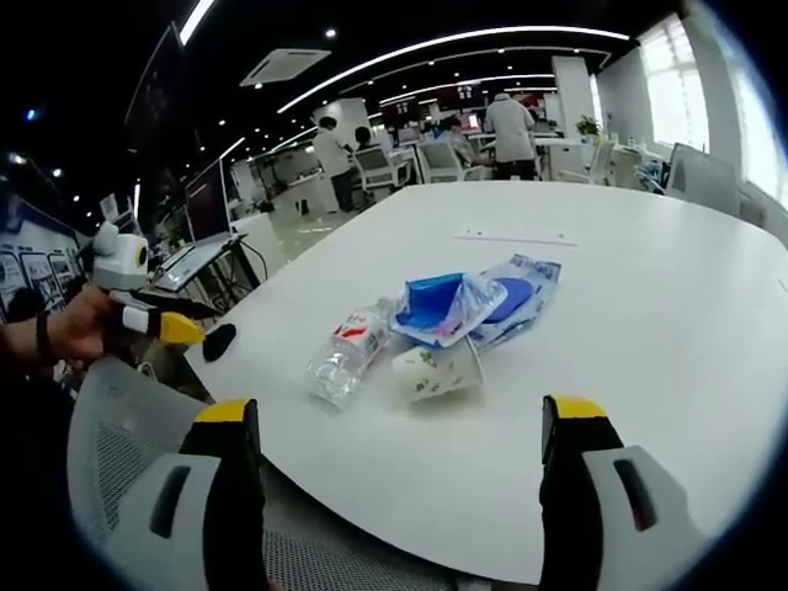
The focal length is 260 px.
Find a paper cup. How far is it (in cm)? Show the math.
Pixel: (425, 372)
Edge pixels: (395, 378), (478, 358)
Span in the image = sqrt((478 - 395)**2 + (378 - 358)**2) = 85 px
True span ~ 8.2 cm
Distance from the camera = focal length * true span / span in the image = 260 * 8.2 / 85 = 25.1 cm
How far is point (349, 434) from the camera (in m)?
0.25
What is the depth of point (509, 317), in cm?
33.0
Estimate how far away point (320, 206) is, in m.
4.65
